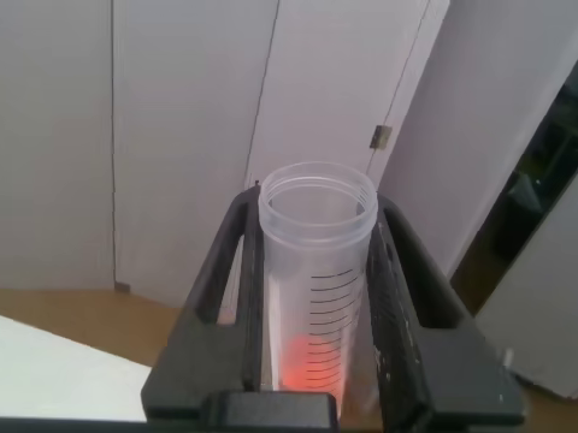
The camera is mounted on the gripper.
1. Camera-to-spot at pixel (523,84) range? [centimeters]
Approximately 72.8 cm.
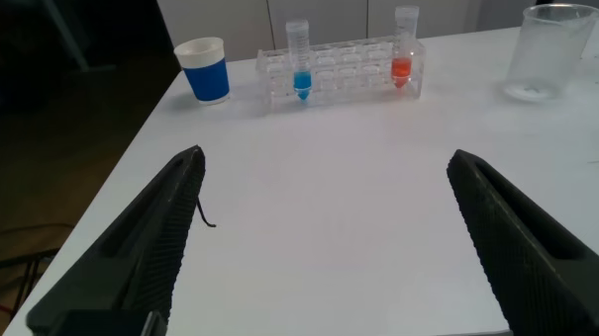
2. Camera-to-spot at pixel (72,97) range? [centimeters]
Approximately 260.5 cm.
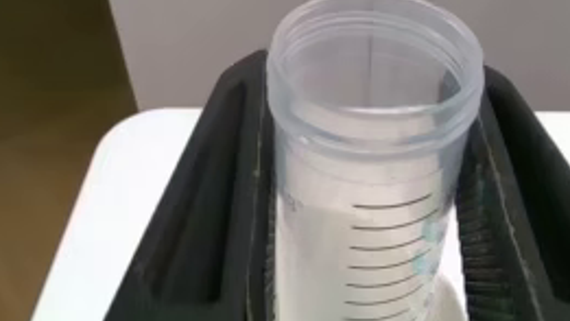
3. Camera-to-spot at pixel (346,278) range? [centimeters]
Approximately 11.6 cm.
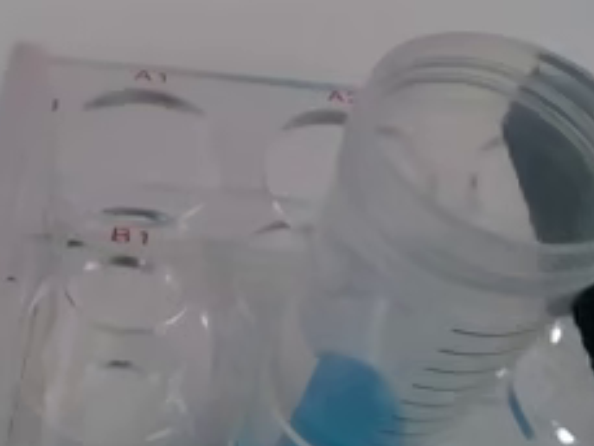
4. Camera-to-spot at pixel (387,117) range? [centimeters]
Approximately 9.6 cm.
